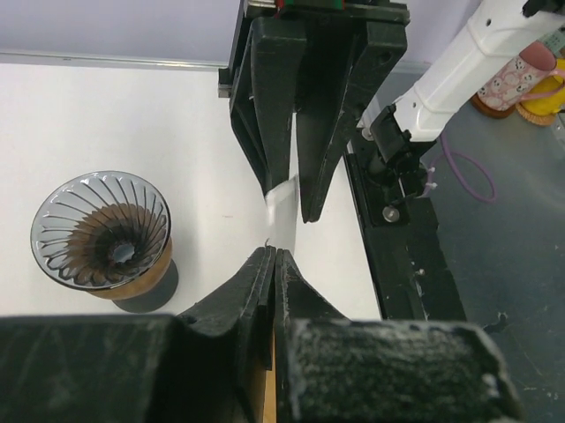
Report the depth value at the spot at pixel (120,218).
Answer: 34.6 centimeters
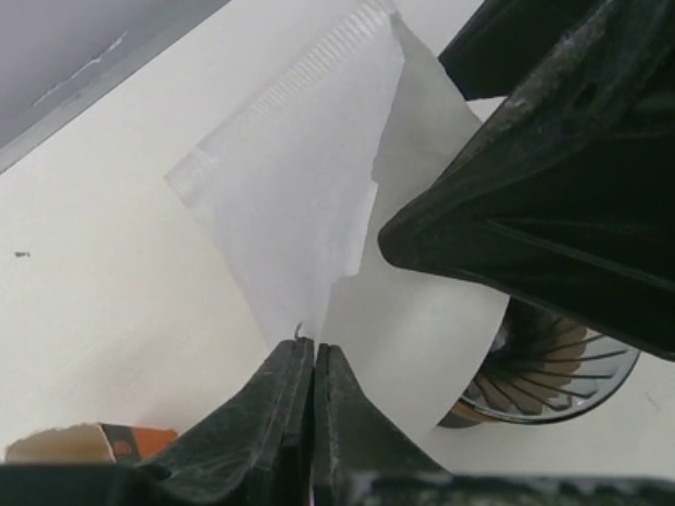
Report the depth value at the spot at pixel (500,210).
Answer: 13.9 centimeters
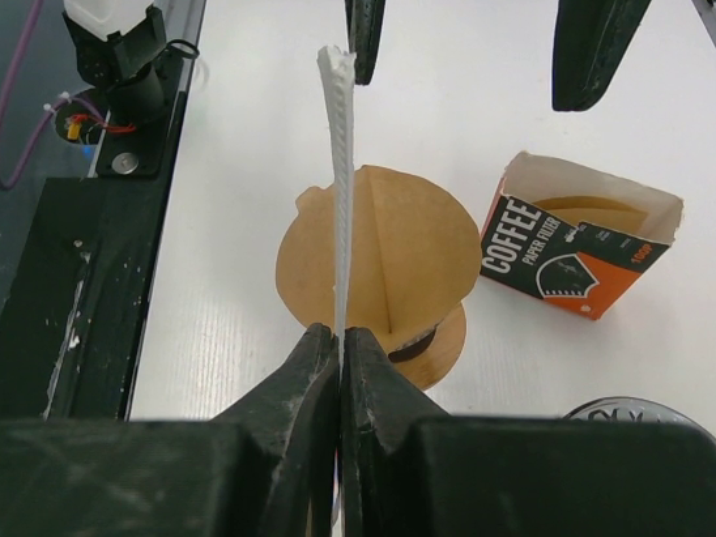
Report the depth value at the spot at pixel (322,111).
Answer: 62.3 centimeters
